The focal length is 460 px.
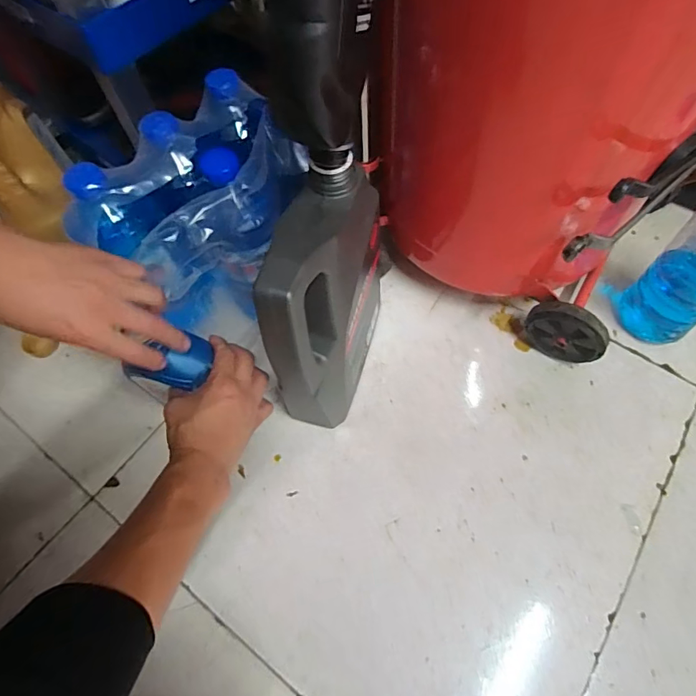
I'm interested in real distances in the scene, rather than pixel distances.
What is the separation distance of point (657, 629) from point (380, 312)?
0.526 metres

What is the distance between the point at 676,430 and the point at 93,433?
81.6cm

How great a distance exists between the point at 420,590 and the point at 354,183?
47.0cm

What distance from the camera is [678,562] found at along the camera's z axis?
1.806 ft

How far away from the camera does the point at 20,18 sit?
539 mm

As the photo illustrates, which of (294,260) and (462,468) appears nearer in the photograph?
(294,260)

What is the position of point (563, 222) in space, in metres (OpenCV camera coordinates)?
(0.251, -0.145, 0.506)

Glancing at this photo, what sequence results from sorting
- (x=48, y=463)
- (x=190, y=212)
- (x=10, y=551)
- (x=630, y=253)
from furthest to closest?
(x=630, y=253) → (x=48, y=463) → (x=10, y=551) → (x=190, y=212)

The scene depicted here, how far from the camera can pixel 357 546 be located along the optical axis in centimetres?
58.1

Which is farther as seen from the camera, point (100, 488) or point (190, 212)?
point (100, 488)

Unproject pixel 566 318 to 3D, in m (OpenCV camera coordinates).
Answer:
(0.288, -0.040, 0.581)

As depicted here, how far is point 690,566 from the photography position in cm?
54.7

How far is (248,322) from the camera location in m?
0.700

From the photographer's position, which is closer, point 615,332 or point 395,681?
point 395,681

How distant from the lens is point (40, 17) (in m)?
0.511

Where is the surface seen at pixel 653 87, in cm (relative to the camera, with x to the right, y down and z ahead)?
(27.0, -23.0, 37.4)

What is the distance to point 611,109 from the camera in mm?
405

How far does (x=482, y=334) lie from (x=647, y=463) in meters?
0.279

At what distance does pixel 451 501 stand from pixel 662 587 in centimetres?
26.4

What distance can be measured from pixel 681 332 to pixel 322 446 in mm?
542

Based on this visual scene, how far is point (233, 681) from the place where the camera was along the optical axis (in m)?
0.535

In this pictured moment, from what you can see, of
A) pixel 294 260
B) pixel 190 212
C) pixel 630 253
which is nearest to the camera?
pixel 294 260

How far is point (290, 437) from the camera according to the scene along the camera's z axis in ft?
2.107
